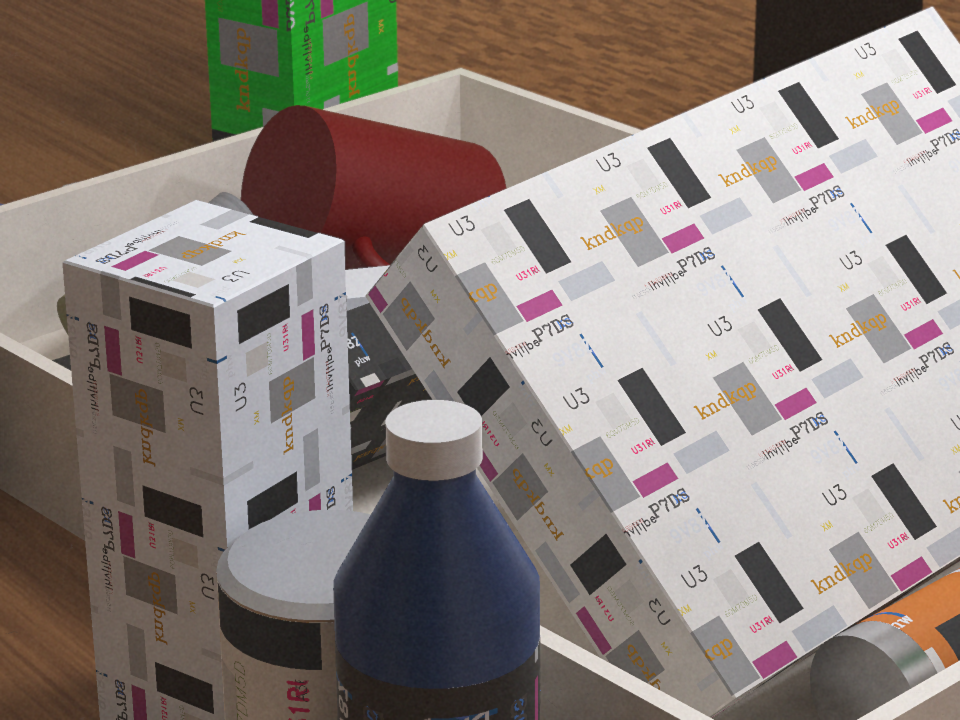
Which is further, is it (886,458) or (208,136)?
(208,136)

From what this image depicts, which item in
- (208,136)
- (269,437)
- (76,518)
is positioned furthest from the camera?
(208,136)

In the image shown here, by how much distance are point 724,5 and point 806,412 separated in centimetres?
354.3

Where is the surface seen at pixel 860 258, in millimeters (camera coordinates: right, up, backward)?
(154, 41, -1058)

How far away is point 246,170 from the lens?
52.13 inches

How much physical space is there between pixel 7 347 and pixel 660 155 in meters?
0.306

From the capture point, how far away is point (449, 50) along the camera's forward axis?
4270 millimetres

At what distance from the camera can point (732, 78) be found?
13.551ft

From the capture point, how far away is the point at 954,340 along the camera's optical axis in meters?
1.059

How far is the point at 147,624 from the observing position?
0.954 m

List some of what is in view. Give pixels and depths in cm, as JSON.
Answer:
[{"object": "mug", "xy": [362, 179], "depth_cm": 127.4}]

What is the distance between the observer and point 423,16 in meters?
4.438

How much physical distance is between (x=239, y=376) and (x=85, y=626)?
0.712 feet

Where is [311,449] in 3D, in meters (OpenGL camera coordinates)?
(-0.061, -0.032, -0.941)

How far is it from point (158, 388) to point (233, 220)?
0.075 meters

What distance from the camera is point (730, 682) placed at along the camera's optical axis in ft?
3.062

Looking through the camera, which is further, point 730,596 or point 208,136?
point 208,136

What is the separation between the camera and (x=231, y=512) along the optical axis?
911mm
